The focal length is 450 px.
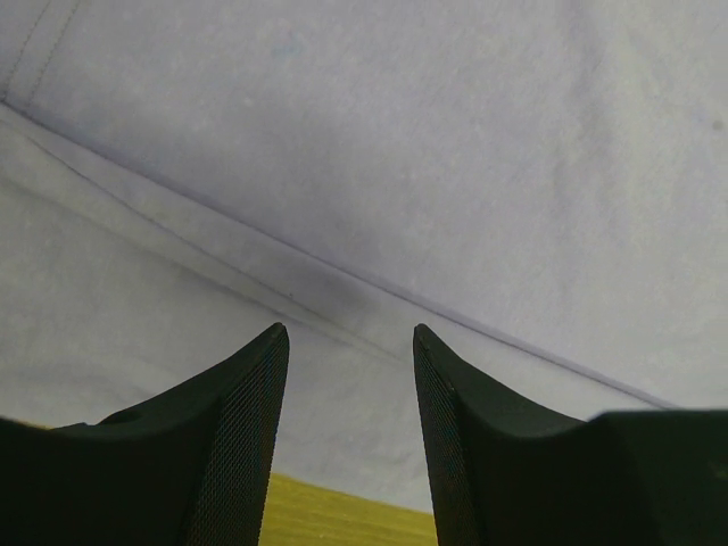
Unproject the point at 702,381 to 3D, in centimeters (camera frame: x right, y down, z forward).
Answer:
(19.2, 5.9, 25.1)

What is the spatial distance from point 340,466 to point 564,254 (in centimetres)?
14.2

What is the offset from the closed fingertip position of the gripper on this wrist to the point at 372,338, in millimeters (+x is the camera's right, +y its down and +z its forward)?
(9, 7, 41)

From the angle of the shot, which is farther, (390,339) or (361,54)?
(390,339)

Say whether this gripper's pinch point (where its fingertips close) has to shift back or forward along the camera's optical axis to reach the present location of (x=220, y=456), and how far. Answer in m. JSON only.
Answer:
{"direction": "back", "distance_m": 0.069}

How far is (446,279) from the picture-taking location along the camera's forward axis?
0.630 ft

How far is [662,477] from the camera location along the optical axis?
3.0 centimetres

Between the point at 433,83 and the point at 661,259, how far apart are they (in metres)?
0.15

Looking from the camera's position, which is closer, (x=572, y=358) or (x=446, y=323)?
(x=446, y=323)

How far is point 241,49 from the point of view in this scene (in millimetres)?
150

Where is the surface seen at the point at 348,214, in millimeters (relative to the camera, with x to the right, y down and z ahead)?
(-7, -25, 174)

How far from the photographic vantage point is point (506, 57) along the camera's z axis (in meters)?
0.17

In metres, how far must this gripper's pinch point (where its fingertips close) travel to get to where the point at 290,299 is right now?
0.04

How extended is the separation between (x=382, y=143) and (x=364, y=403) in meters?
0.11

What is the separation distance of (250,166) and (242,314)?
5.6 cm

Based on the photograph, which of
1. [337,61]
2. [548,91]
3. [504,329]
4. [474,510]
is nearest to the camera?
[474,510]

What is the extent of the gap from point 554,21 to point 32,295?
0.22 m

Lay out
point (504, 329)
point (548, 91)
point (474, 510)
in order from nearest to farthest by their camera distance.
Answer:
point (474, 510) < point (548, 91) < point (504, 329)

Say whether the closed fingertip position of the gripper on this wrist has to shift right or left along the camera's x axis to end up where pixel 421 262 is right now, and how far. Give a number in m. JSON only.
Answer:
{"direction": "right", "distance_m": 0.029}

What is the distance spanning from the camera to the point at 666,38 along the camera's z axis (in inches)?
7.51

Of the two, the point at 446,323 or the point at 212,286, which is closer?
the point at 212,286

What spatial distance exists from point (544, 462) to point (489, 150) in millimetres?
158

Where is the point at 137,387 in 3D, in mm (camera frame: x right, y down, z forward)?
(-88, 42, 169)

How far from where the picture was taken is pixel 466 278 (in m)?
0.19

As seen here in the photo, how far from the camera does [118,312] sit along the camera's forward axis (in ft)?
0.53

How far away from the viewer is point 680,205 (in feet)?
0.71

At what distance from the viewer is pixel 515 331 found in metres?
0.21
